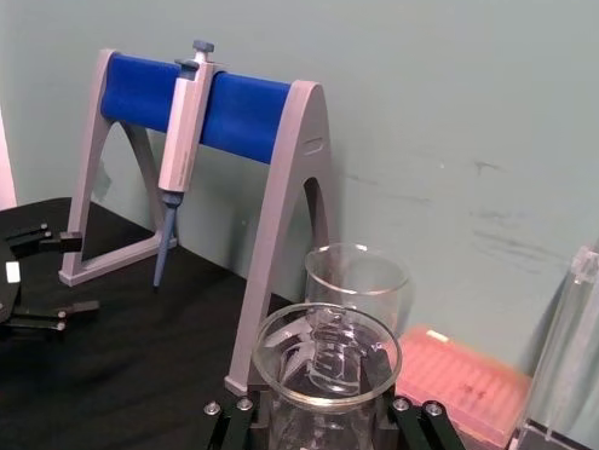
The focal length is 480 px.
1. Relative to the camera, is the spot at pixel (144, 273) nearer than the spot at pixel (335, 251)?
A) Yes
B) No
B
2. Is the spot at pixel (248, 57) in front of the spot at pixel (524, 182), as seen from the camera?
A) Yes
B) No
B
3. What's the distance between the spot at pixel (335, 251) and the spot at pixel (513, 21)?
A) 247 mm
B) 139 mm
A
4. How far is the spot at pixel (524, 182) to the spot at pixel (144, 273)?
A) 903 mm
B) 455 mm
B
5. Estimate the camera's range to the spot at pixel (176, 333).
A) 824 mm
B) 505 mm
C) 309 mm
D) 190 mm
B
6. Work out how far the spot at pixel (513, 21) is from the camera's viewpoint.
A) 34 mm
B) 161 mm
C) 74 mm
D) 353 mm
D
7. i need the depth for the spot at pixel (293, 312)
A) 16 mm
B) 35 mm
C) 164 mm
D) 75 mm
C
